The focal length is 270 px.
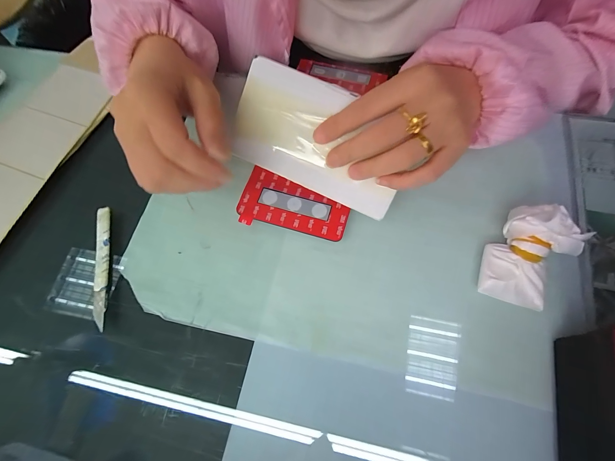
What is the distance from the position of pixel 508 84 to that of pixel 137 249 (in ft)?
1.08

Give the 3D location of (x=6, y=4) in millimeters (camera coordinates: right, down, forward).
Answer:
(-1194, -896, 1077)

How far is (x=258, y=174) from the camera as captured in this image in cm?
26.3

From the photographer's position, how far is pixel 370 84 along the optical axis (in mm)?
297

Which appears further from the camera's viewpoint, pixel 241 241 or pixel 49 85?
pixel 49 85

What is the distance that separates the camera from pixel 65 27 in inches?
28.99

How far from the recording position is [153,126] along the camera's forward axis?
170mm

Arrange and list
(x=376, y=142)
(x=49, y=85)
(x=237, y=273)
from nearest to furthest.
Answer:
1. (x=376, y=142)
2. (x=237, y=273)
3. (x=49, y=85)

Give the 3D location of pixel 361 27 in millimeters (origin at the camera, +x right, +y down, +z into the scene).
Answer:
(52, -196, 264)

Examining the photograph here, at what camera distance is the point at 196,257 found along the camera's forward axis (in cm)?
24.7

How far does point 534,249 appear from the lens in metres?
0.21

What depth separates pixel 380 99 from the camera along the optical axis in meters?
0.20

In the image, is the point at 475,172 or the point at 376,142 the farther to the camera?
the point at 475,172

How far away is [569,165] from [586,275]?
10.7cm

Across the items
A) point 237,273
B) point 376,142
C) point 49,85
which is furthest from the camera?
point 49,85

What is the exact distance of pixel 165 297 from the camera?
234 millimetres

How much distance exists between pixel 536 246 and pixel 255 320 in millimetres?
227

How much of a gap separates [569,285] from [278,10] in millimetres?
337

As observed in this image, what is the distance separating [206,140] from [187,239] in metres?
0.11

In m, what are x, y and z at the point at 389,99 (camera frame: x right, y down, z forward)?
(0.057, -0.093, 0.192)

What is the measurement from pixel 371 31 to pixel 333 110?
0.11 metres

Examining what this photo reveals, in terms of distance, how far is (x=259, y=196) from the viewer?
0.26 m

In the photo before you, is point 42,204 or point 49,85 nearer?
point 42,204
